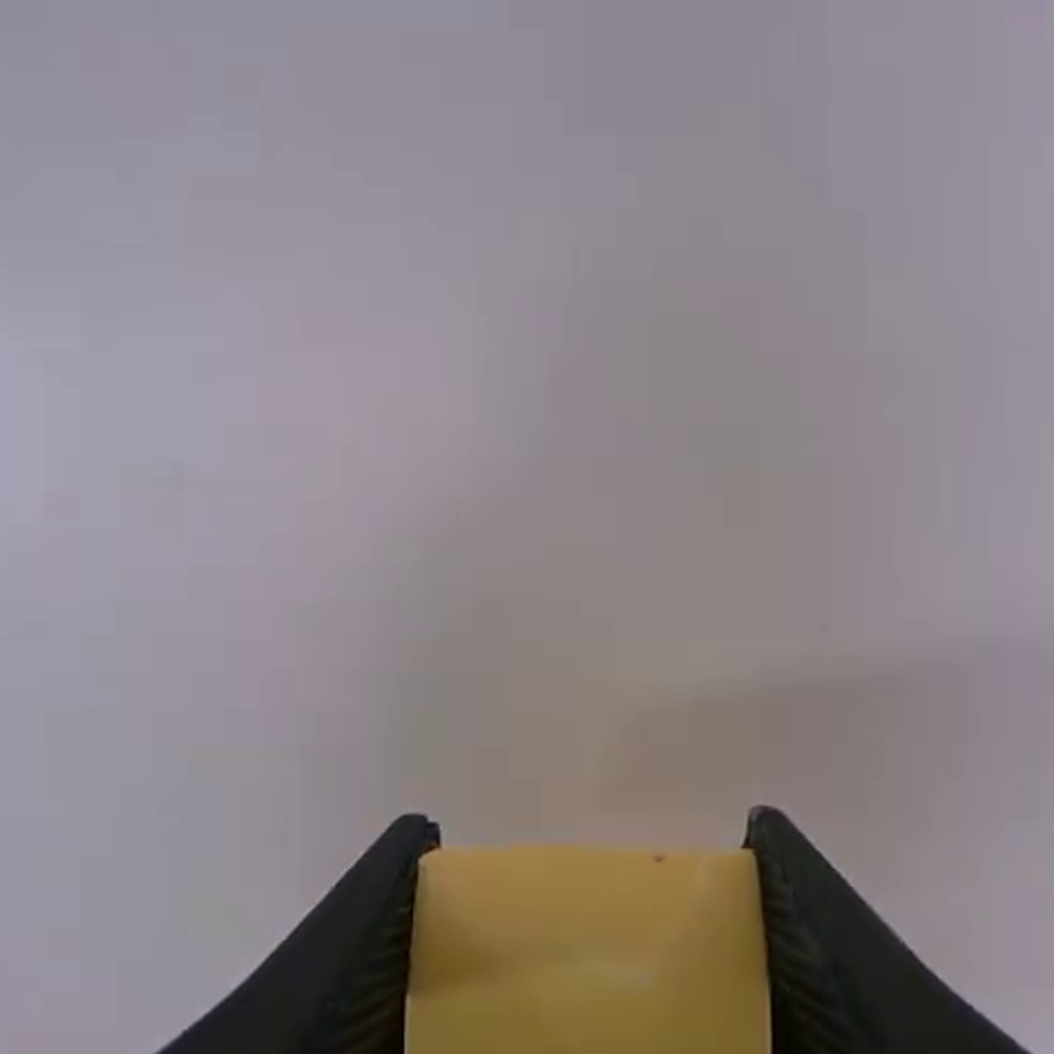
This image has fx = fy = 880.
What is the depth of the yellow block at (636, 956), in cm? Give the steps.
Actual span ≈ 3.1 cm
Edge pixels: (411, 956), (764, 956)
Span in pixels = 764 - 411 = 353 px
Depth = focal length · actual span / span in pixels = 880 · 3.1 / 353 = 7.7 cm
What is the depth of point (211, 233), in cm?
10.3
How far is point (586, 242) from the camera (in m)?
0.102
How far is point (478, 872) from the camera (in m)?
0.078
